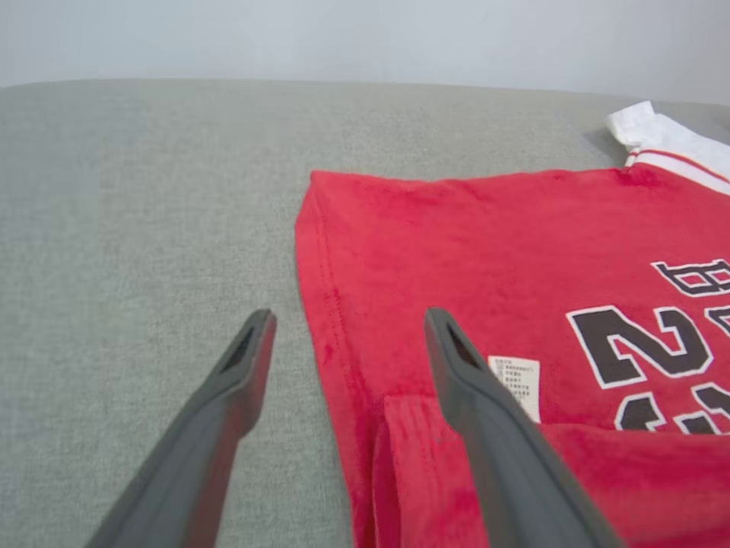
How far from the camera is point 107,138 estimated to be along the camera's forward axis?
0.862ft

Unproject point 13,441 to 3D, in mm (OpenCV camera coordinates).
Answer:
(-144, 69, 141)

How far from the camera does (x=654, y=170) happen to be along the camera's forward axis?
29.5 centimetres

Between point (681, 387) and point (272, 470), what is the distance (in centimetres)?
19.7

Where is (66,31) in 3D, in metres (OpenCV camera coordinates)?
(-0.379, -0.309, 0.428)

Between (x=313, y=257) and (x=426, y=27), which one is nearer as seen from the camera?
(x=313, y=257)

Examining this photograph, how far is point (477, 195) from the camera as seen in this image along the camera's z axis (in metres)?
0.249

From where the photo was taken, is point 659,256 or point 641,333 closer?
point 641,333

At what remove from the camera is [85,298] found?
0.591 ft

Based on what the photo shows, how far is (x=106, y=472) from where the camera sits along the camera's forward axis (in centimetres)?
13.9

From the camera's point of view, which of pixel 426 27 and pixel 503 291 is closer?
pixel 503 291

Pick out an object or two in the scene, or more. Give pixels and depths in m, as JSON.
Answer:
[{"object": "garment", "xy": [501, 243], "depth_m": 0.230}]

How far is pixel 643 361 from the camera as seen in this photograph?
0.197 meters

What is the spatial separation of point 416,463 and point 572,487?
8.6 cm

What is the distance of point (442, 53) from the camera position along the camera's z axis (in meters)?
0.547

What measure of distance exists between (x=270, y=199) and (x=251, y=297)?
72 mm

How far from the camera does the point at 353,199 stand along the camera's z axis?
9.07 inches

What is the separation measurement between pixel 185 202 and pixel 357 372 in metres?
0.150
